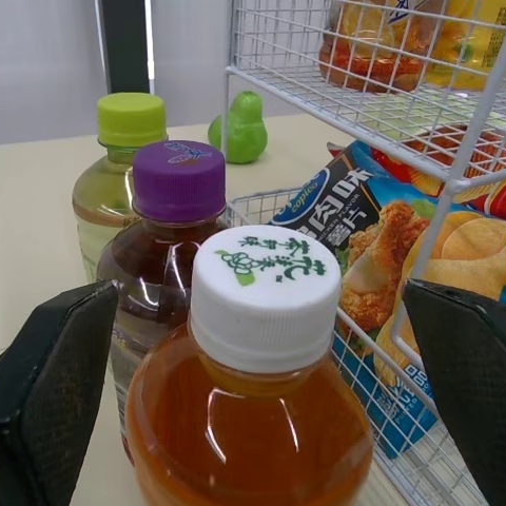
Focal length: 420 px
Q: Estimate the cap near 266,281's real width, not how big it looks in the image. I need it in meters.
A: 0.029 meters.
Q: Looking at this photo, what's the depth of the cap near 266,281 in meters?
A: 0.080 meters.
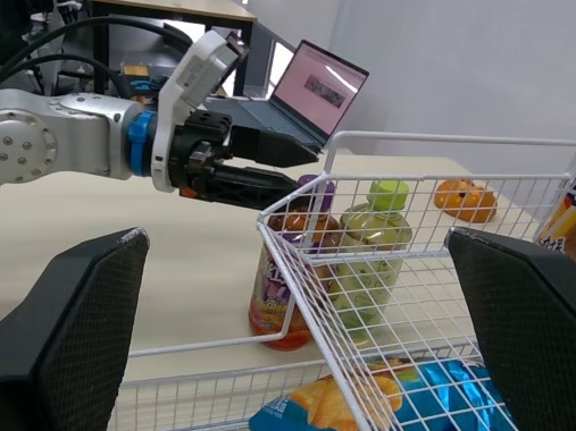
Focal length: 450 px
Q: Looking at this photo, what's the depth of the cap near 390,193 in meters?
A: 0.320 meters.
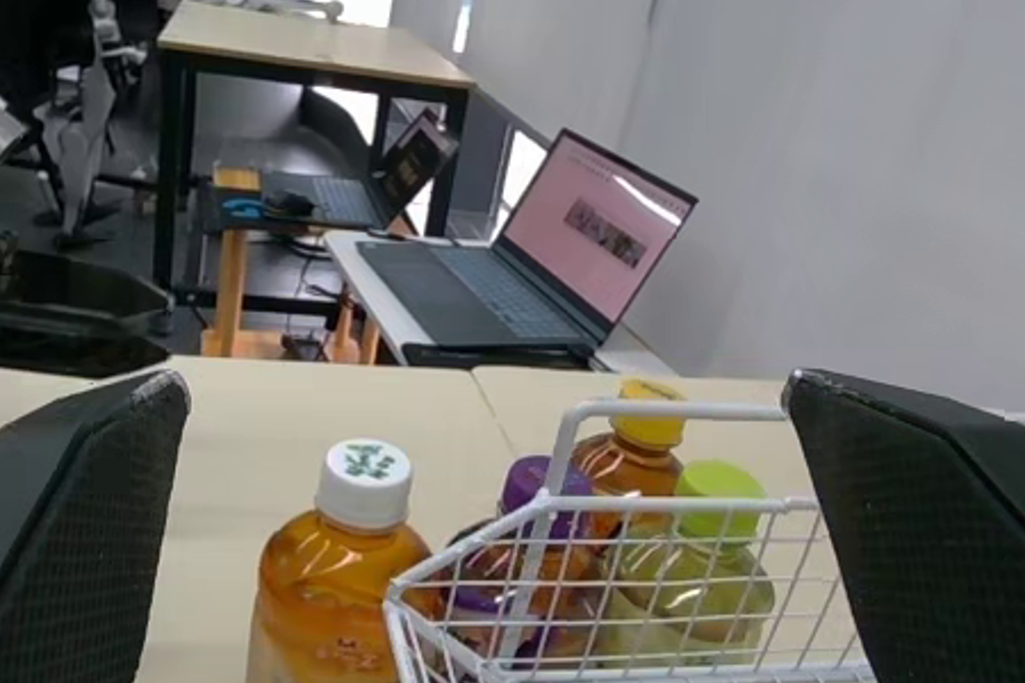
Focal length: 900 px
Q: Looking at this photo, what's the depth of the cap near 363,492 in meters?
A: 0.287 meters.
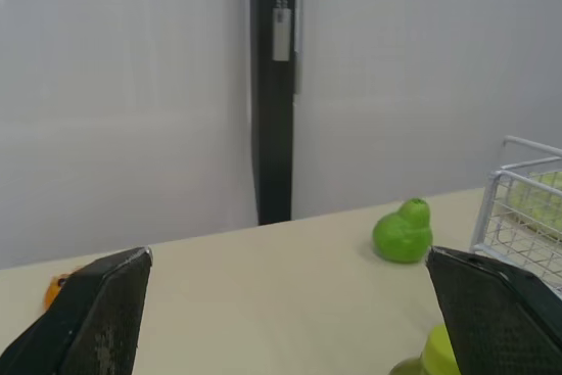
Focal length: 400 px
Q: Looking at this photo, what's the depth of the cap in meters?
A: 0.196 meters.
